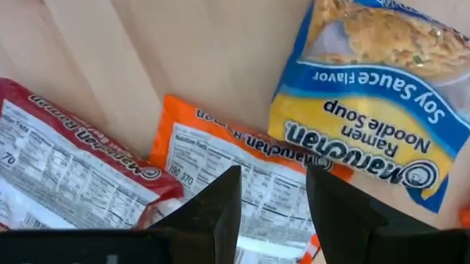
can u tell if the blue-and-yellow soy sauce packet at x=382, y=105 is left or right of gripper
Right

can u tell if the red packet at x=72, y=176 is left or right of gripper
Left

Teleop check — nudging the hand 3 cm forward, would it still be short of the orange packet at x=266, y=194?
Yes

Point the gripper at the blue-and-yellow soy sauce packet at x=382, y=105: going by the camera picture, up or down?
Up

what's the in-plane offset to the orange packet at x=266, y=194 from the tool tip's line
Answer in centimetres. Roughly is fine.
Left by 0 cm, down by 5 cm

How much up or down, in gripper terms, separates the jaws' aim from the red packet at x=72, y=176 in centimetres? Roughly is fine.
Down by 4 cm

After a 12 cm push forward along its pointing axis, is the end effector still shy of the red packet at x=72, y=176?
No

